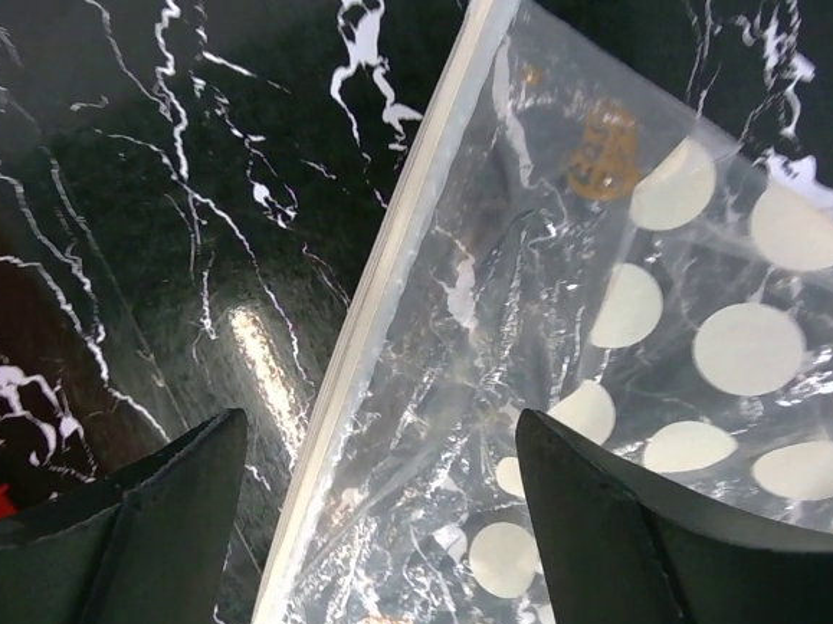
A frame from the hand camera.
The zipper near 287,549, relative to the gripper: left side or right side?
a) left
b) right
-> a
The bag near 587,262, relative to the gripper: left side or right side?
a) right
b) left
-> a
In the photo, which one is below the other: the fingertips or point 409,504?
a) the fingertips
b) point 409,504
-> b
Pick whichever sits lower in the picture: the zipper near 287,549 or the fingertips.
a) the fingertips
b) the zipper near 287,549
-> b
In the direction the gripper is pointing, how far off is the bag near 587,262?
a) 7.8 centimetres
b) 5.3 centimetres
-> a
